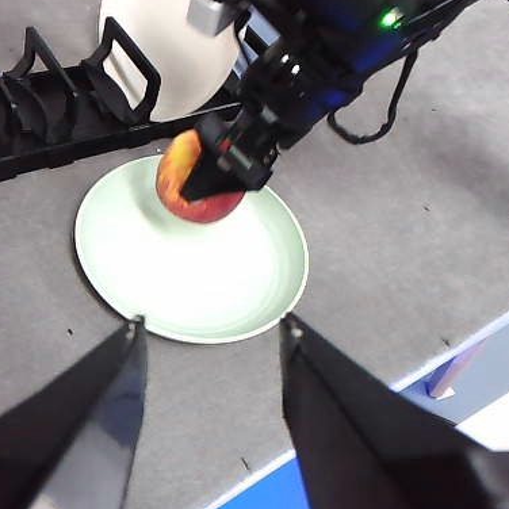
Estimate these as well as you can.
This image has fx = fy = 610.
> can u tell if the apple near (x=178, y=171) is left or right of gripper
Left
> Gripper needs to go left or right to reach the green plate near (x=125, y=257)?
Left
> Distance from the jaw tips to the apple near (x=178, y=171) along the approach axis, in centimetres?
34.2 centimetres
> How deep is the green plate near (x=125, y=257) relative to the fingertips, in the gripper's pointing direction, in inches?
14.0 inches
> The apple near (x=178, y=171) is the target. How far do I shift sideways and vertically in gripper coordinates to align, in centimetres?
Left 2.8 centimetres; down 6.7 centimetres
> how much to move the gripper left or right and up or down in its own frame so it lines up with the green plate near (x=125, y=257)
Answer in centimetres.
Left 7.5 centimetres; down 14.6 centimetres
